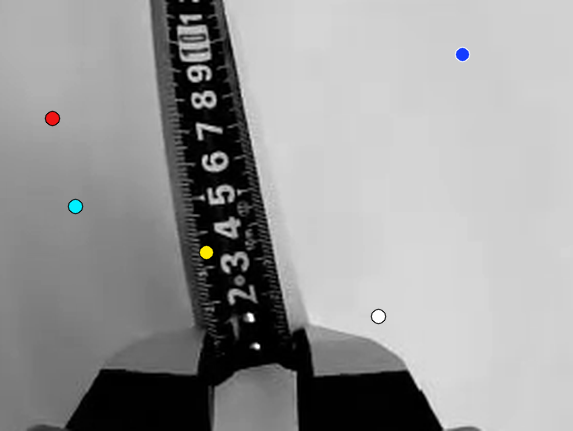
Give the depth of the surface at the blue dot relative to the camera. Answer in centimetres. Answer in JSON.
{"result_cm": 14.7}
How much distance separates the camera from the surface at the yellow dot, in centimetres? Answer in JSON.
{"result_cm": 12.0}
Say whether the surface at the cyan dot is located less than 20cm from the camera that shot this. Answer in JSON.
{"result": true}
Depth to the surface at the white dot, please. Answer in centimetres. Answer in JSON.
{"result_cm": 13.7}
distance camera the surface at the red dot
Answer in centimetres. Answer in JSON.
{"result_cm": 13.2}
